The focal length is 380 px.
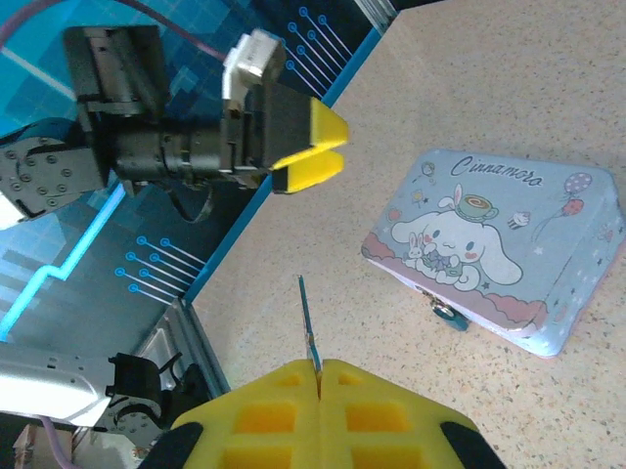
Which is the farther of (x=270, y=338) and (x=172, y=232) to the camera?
(x=172, y=232)

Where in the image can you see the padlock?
[450, 315]

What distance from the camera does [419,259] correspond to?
32.4 centimetres

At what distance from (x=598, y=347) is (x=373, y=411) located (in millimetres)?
282

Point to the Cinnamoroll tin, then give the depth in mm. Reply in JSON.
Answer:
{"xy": [499, 244], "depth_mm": 281}

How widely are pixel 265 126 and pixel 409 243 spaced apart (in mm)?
162

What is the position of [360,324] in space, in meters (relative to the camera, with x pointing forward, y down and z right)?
(0.431, 0.097, 0.052)

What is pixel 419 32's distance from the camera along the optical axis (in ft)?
2.15

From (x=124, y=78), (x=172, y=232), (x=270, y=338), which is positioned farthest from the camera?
(x=172, y=232)

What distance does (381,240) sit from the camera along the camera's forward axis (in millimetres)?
364

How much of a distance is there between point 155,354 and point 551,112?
743 mm

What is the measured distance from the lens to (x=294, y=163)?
1.248 ft

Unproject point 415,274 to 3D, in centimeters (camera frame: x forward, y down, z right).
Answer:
(32.0, 3.0, 8.4)

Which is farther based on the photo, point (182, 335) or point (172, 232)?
point (172, 232)

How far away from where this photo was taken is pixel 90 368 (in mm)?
433

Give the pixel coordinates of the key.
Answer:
[307, 318]

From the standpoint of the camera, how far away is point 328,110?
0.28m

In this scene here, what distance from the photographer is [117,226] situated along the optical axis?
70.0 centimetres

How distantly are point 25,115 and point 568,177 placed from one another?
0.71 meters

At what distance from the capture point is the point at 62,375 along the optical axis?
40.6 centimetres
